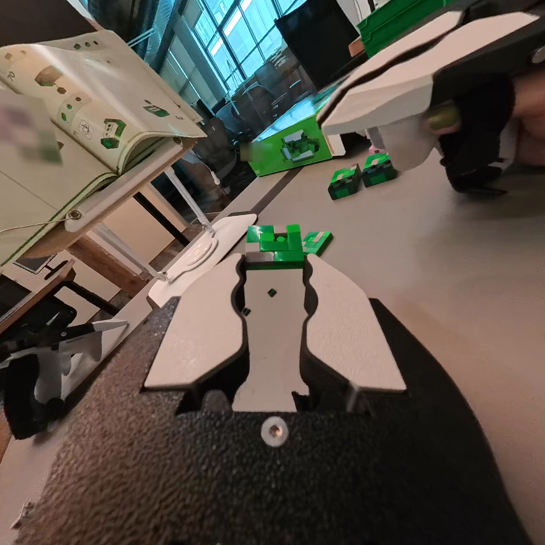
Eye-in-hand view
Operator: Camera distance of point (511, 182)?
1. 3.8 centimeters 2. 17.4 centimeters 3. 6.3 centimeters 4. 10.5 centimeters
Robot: 2.
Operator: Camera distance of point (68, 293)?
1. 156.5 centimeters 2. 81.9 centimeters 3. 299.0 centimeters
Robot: 3.
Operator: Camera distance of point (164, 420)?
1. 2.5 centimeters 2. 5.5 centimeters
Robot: 2.
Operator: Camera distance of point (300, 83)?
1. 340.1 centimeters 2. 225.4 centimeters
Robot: 1.
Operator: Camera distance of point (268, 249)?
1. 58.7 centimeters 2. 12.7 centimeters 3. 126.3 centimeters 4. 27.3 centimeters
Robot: 2.
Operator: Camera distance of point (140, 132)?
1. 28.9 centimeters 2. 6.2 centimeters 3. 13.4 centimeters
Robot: 1.
